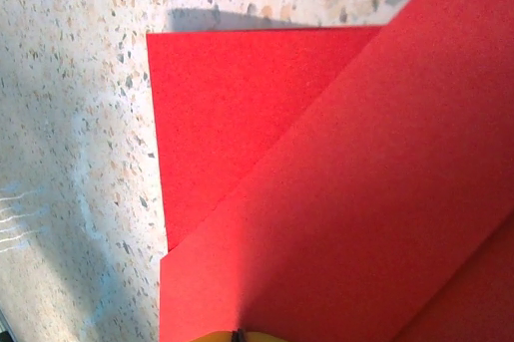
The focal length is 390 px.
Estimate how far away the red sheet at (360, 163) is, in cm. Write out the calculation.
Actual size ≈ 3.2 cm
Opposite edges: (305, 111), (463, 261)
Size in the image = √((463 − 305)² + (261 − 111)²) = 218 px
Depth = focal length × actual size ÷ size in the image = 390 × 3.2 ÷ 218 = 5.7 cm
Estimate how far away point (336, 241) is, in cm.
6.6
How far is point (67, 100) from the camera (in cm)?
14.5
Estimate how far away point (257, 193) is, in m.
0.076
